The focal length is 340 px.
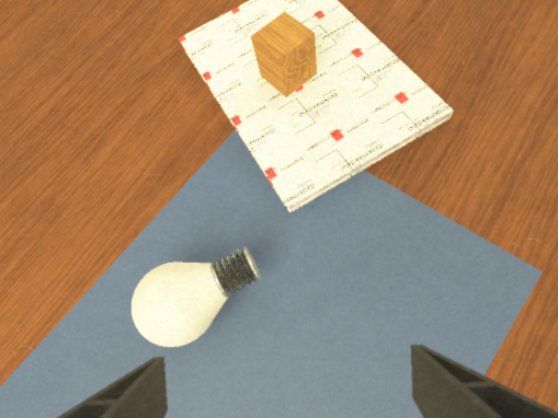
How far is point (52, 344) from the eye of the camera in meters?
0.258

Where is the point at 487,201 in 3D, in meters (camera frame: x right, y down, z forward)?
(0.153, -0.005, 0.252)

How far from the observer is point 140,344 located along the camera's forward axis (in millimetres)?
249

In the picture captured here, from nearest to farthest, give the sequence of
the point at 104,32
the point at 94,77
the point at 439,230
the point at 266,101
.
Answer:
the point at 439,230 → the point at 266,101 → the point at 94,77 → the point at 104,32

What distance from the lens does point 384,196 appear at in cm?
26.5

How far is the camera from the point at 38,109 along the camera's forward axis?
0.357 metres

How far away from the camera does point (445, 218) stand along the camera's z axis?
0.252m

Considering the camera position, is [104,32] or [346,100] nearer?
[346,100]

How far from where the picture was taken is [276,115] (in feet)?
0.967

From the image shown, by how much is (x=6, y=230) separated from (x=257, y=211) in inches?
8.93

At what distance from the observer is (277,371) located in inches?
9.00

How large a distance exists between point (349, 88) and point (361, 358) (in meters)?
0.213

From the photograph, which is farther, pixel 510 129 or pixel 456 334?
pixel 510 129

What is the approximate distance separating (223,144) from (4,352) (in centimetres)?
23.4

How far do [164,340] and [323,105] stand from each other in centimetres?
21.6

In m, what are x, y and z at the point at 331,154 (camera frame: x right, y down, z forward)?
(0.042, -0.043, 0.272)

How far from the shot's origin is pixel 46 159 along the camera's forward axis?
329 mm
